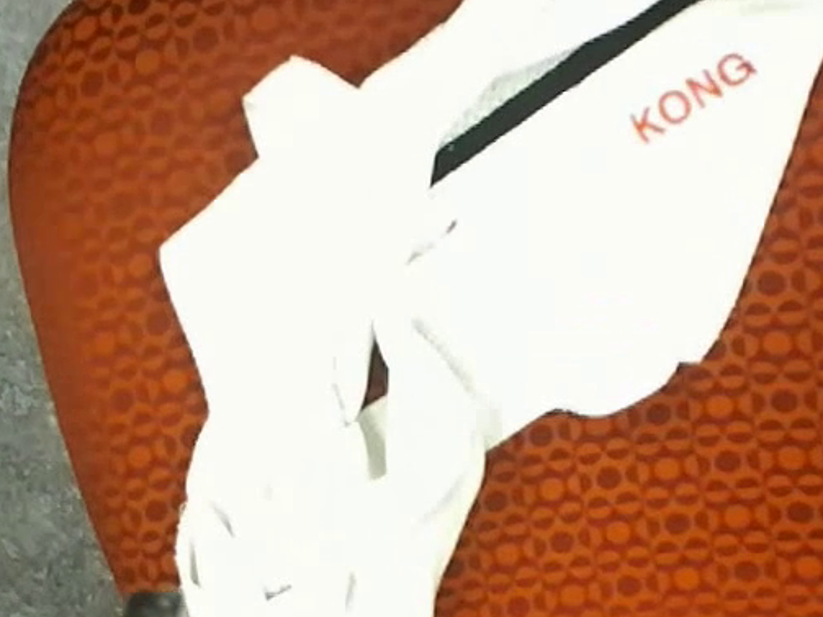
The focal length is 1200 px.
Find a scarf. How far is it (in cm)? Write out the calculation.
Location: (562, 279)
Endpoints: (288, 61), (642, 398)
Span in pixels = √((642 - 288)² + (398 - 61)²) = 489 px
Real span ≈ 23.3 cm
Distance from the camera = focal length · real span / span in pixels = 1200 · 23.3 / 489 = 57.2 cm
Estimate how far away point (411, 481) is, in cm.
58.1
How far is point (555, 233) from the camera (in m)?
0.56
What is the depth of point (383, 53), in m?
0.56
